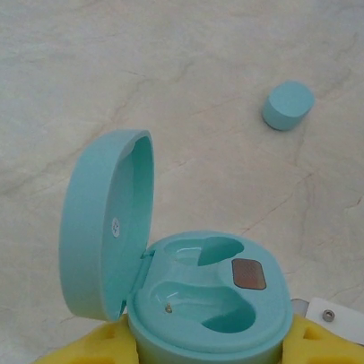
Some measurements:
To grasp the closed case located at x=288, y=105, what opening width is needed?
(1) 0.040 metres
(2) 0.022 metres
(1)
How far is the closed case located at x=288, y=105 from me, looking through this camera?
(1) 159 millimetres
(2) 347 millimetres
(2)
